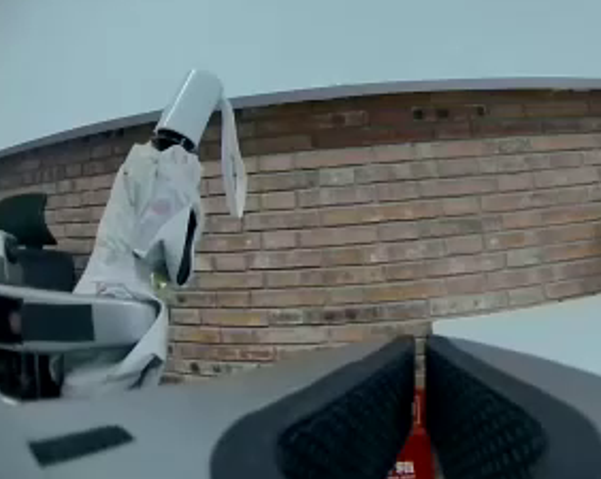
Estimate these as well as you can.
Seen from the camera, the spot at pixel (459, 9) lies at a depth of 26.2 inches.
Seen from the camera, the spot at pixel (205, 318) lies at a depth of 44.6 inches.
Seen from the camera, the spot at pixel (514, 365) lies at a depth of 3.1 inches.
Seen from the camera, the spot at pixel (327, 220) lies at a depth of 38.5 inches.
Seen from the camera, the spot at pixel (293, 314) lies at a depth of 40.8 inches.
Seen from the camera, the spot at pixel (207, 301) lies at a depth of 44.2 inches.
